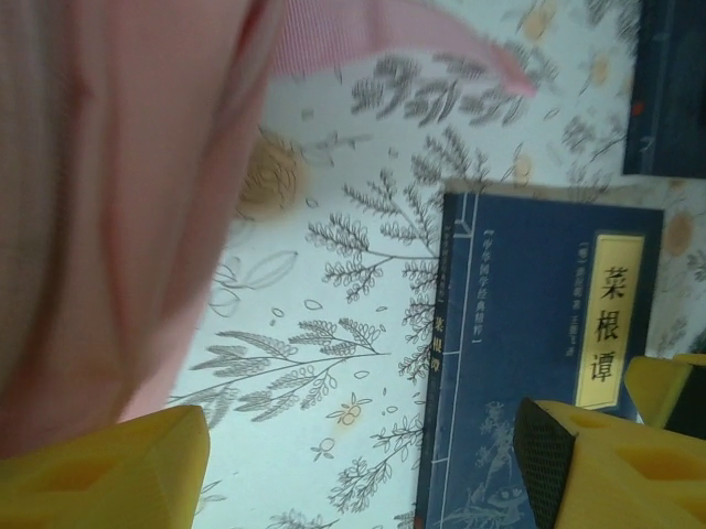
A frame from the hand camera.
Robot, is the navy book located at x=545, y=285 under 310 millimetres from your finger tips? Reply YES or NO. YES.
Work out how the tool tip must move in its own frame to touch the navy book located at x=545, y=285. Right by 85 millimetres, down by 23 millimetres and forward by 104 millimetres.
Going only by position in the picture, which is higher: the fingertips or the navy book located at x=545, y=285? The navy book located at x=545, y=285.
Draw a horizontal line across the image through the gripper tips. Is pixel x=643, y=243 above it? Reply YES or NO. YES.
